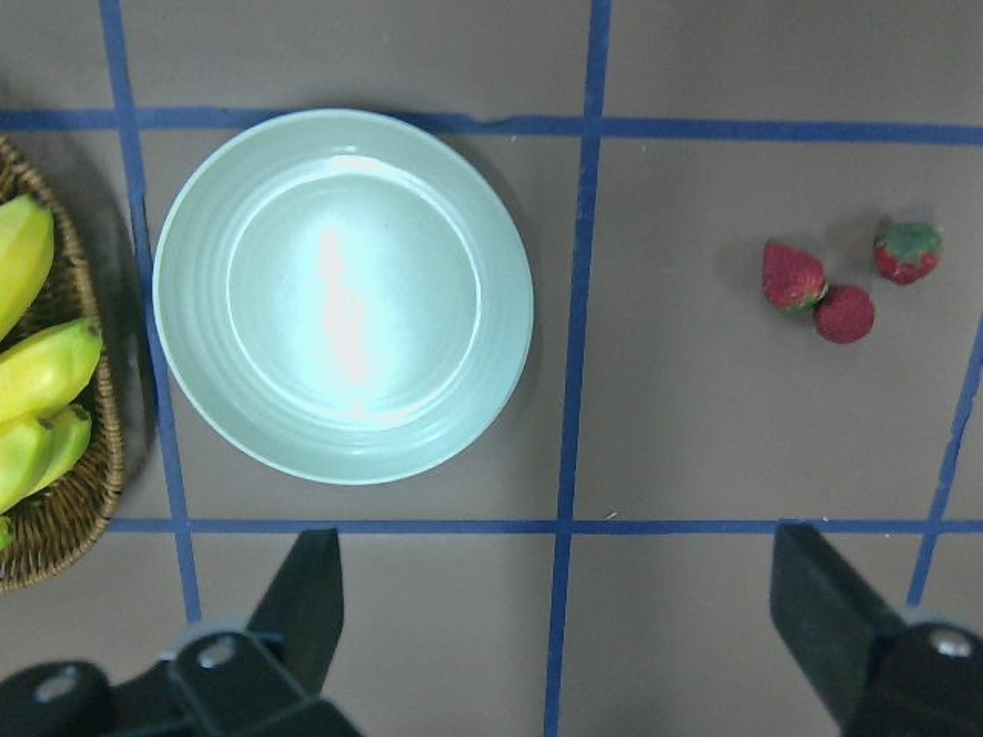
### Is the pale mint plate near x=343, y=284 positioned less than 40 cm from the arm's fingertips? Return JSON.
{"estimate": true}

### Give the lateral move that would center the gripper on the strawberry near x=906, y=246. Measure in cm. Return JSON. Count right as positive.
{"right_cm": 19.4}

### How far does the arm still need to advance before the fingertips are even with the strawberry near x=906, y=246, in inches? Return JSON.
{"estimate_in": 9.3}

